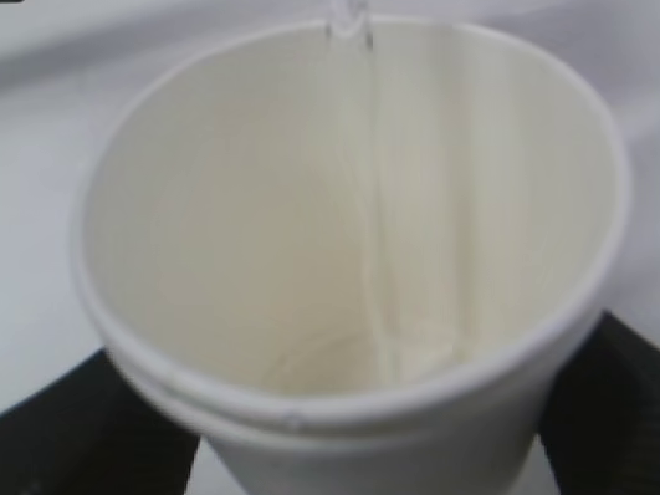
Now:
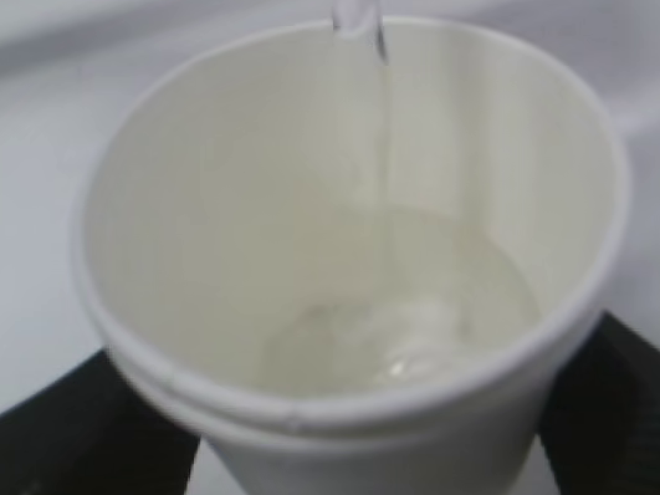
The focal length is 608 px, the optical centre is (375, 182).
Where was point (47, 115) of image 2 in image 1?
[49, 126]
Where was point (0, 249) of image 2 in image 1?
[1, 260]
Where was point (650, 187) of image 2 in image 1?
[645, 197]
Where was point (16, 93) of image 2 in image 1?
[18, 105]
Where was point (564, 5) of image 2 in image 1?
[561, 16]
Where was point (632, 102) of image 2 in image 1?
[627, 112]
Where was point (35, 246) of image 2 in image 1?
[35, 257]
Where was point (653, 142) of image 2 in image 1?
[648, 152]
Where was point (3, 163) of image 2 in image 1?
[4, 174]
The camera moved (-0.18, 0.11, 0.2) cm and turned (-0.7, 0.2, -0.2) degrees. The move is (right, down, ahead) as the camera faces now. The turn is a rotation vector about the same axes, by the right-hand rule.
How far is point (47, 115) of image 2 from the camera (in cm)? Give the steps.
In image 1: (49, 126)
Lens distortion: small
Corrected for the turn = (49, 126) rotated by (0.7, -0.2, 0.2) degrees = (46, 117)
Shift in y = 117 - 115 = 2 px, too small to triangulate
Depth by eye ~ 33.4 cm
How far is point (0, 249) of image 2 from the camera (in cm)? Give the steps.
In image 1: (1, 260)
Lens distortion: small
Corrected for the turn = (1, 260) rotated by (0.7, -0.2, 0.2) degrees = (-2, 251)
Shift in x = -2 - 0 = -2 px, too small to triangulate
Depth by eye ~ 25.4 cm
